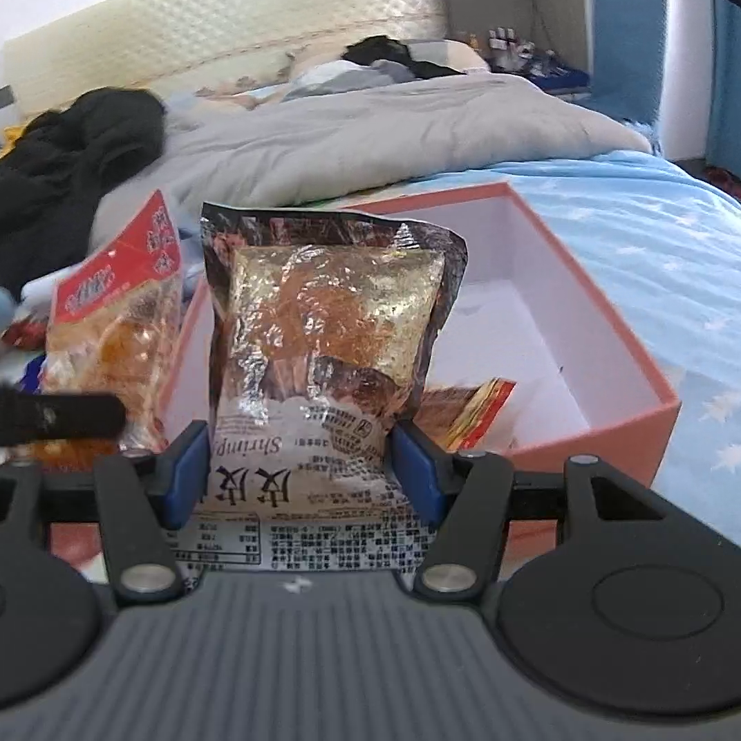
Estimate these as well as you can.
1. Ignore everything else; how wide is the plastic bag seen at 332,306? Give it in mm.
57 millimeters
2. Please tell me the depth of the pink box as seen from the camera. Give it in mm.
474 millimeters
